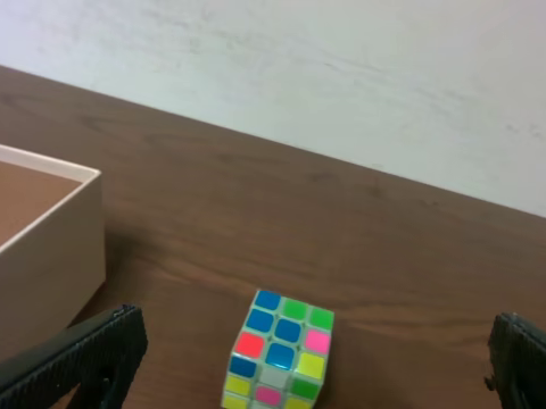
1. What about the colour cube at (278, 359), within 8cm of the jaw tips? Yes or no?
no
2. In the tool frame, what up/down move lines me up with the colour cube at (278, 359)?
down: 10.0cm
